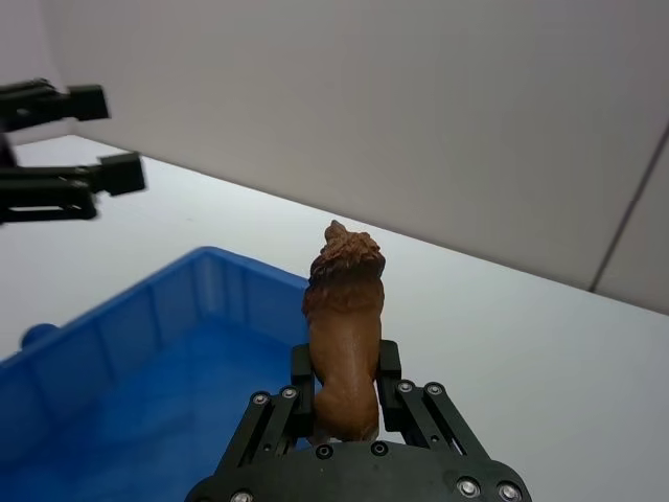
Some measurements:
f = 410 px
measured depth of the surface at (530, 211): 49cm
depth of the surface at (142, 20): 62cm
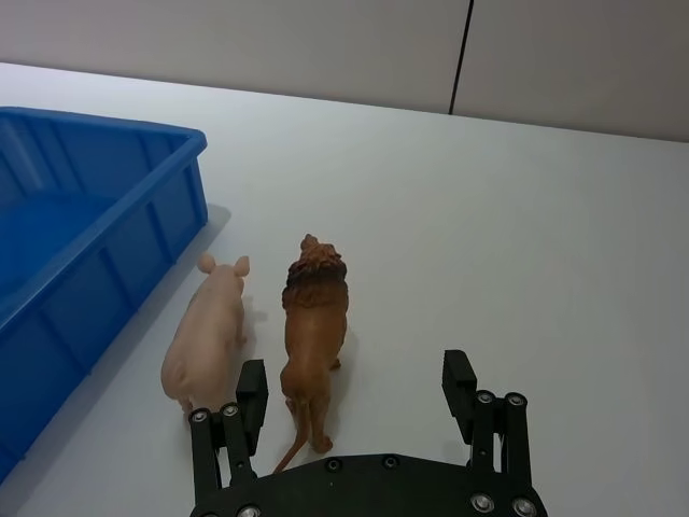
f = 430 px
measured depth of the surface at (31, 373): 20cm
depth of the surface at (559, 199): 39cm
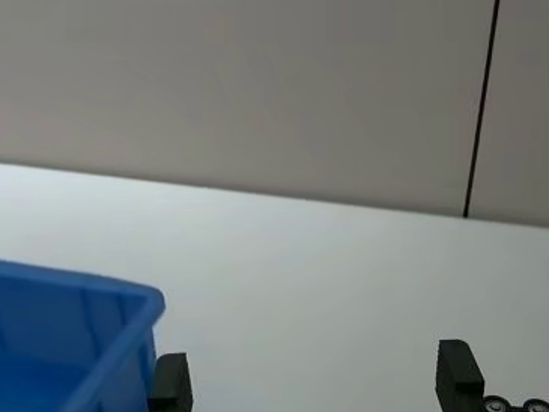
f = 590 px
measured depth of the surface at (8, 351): 40cm
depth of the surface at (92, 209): 59cm
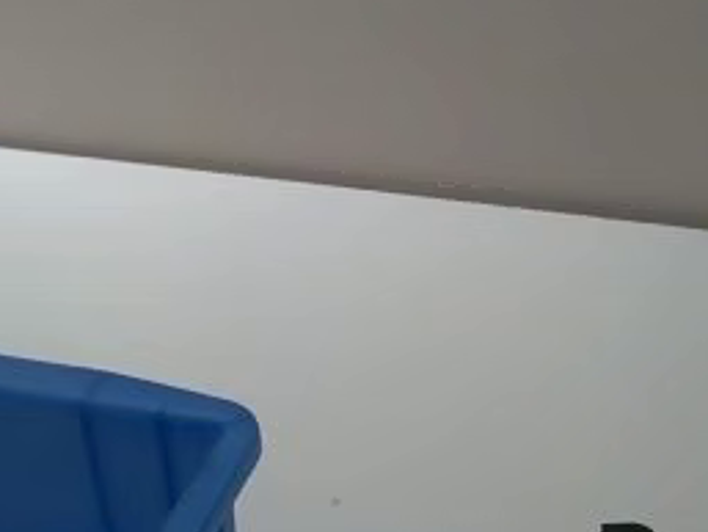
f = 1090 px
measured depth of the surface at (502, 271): 49cm
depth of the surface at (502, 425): 40cm
